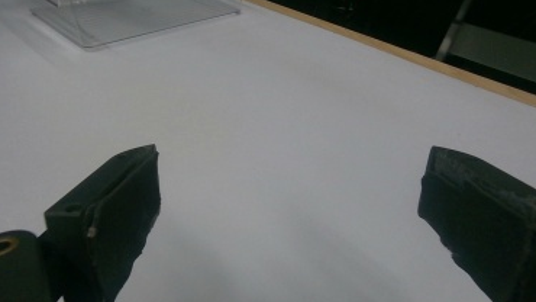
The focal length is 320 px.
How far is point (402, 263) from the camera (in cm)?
18.1
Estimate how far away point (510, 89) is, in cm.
36.8
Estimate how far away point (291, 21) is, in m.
0.49
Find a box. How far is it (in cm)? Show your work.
Position in the image: (105, 6)
Opposite edges: (32, 9), (239, 9)
Size in pixels = 239 - 32 = 207 px
True size ~ 27.4 cm
Distance = focal length * true size / size in pixels = 320 * 27.4 / 207 = 42.4 cm
